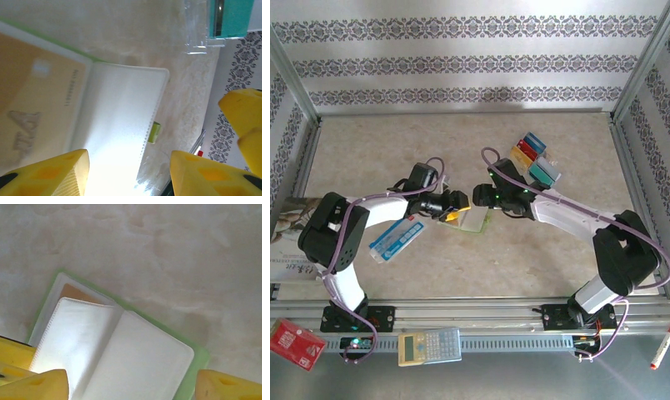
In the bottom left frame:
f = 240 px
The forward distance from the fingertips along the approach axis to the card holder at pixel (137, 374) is 58mm.
